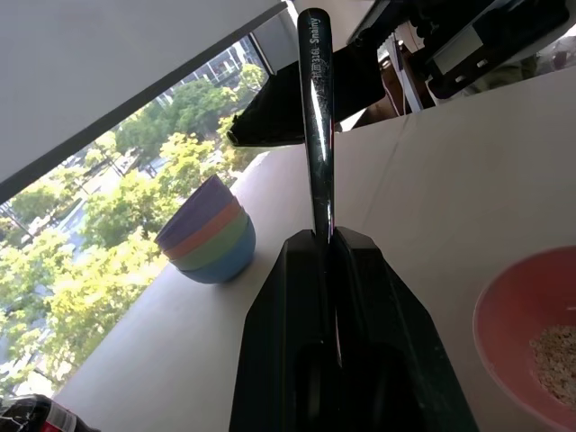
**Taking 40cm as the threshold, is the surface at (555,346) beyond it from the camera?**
Nope

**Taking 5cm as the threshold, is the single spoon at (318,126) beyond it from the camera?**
Yep

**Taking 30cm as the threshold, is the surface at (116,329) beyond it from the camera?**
Yep

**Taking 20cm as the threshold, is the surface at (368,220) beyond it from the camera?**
Yep

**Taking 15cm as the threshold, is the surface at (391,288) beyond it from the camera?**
Nope

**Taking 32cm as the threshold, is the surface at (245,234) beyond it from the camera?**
Yep

